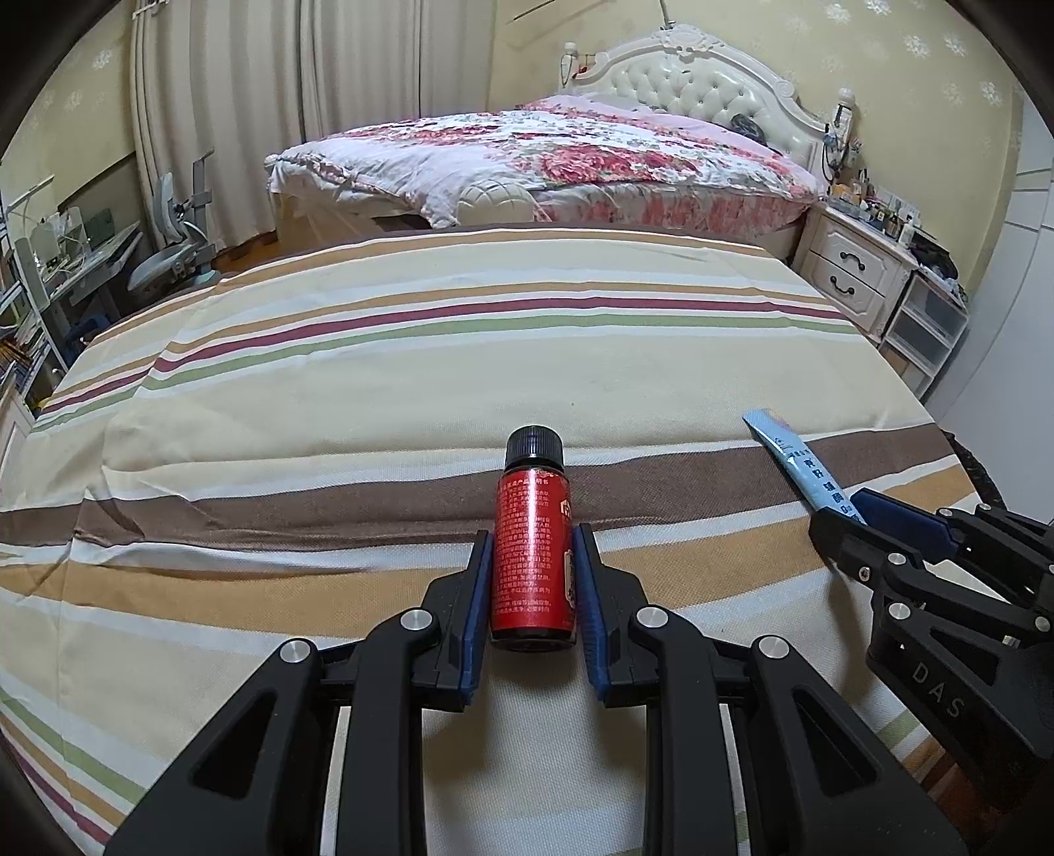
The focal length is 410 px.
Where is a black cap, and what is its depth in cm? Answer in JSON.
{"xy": [532, 444], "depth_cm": 13.0}
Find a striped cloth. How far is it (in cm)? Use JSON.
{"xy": [265, 459], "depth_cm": 14.7}
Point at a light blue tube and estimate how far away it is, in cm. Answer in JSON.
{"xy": [774, 432], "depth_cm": 16.1}
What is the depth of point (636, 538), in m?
0.13
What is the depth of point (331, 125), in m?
1.69
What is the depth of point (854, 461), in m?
0.16
